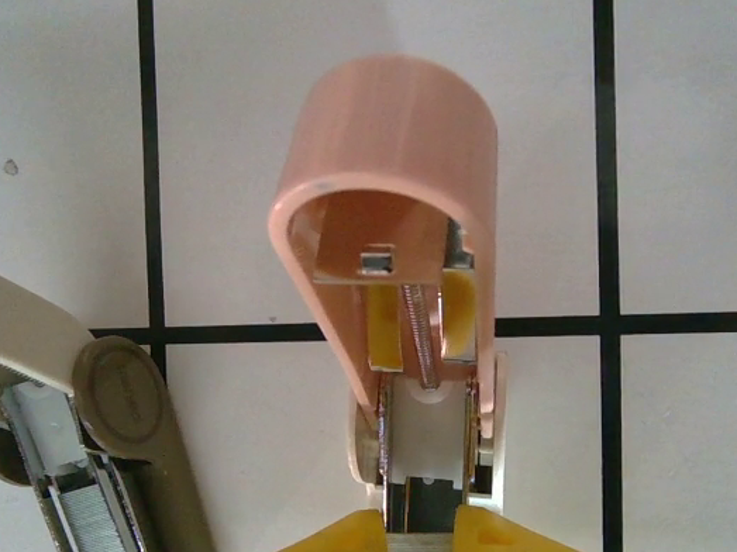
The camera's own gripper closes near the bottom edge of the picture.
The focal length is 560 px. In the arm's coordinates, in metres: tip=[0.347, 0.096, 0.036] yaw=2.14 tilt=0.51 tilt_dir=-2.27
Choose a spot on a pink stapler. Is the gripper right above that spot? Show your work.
Pink stapler: at (386, 206)
Going straight down, the gripper lands at: (423, 534)
Gap right in the image ≈ 0.003 m
Gap up in the image ≈ 0.048 m
Image right, in the arm's axes = (cos(yaw), sin(yaw)) = (cos(2.14), sin(2.14)) = (-0.539, 0.842)
Image up, in the arm's axes = (-sin(yaw), cos(yaw)) = (-0.842, -0.539)
Move = gap right × image right + gap up × image up = 0.003 × (-0.539, 0.842) + 0.048 × (-0.842, -0.539) = (-0.042, -0.023) m
Target = tip + move = (0.347, 0.096) + (-0.042, -0.023) = (0.305, 0.073) m
Distance to move = √((-0.042)² + (-0.023)²) = 0.048 m
Lined up (within 0.02 m)? 0.048 ≥ 0.02, so no
